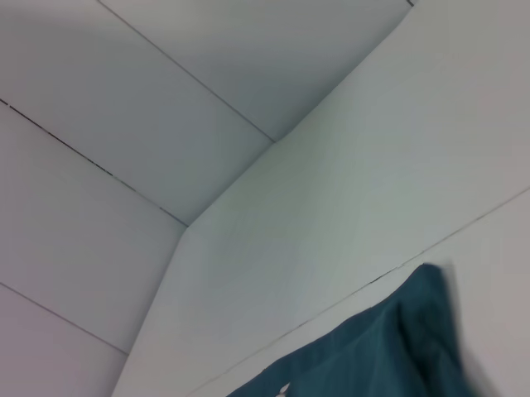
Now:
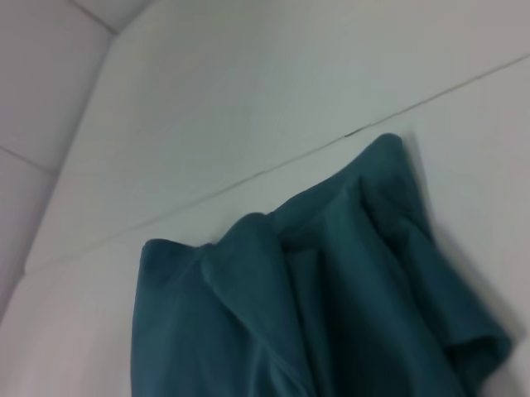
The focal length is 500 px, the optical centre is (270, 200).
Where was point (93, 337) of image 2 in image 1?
out of view
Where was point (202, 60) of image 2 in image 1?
[256, 238]
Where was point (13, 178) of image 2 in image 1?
[89, 357]
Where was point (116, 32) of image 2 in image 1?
[187, 225]
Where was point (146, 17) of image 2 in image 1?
[213, 211]
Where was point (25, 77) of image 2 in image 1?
[109, 266]
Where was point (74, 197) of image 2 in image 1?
[141, 372]
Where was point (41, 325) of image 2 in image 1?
out of view
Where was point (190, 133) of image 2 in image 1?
[244, 299]
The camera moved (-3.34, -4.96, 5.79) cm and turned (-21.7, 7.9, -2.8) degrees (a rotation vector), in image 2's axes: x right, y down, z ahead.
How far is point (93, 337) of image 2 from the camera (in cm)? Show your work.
Same point in image 1: out of view, so can't triangulate
Depth ≈ 57.5 cm
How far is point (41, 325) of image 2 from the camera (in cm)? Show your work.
Same point in image 1: out of view, so can't triangulate
Depth ≈ 69.2 cm
